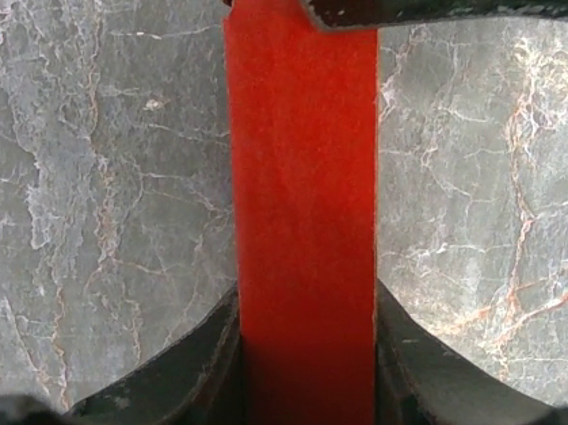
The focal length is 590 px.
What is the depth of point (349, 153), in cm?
9.4
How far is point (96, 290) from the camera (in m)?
0.187
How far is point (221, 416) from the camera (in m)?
0.080
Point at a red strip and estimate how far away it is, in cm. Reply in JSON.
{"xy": [301, 71], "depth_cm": 9.2}
